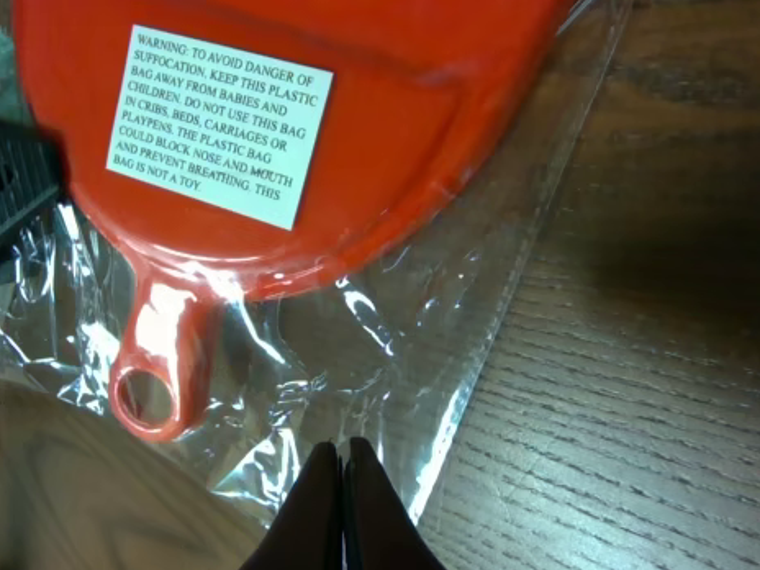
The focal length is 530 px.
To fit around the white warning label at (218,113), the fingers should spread 1.5in.
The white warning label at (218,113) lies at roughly 5.3in from the camera.
